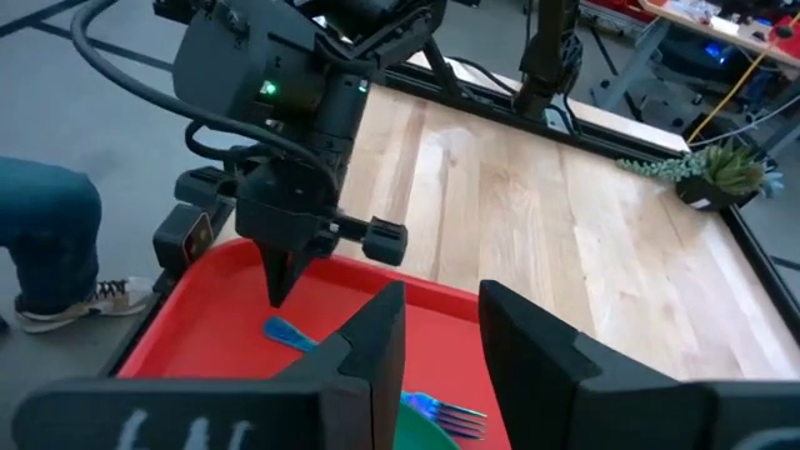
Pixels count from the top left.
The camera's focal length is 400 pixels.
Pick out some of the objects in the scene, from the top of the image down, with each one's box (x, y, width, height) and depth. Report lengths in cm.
wooden desk: [591, 0, 209, 111], 282.9 cm
wooden desk: [341, 86, 459, 293], 54.1 cm
potted succulent plant: [618, 141, 164, 70], 61.6 cm
red tray: [118, 240, 392, 210], 33.9 cm
blue fork: [264, 316, 224, 124], 33.8 cm

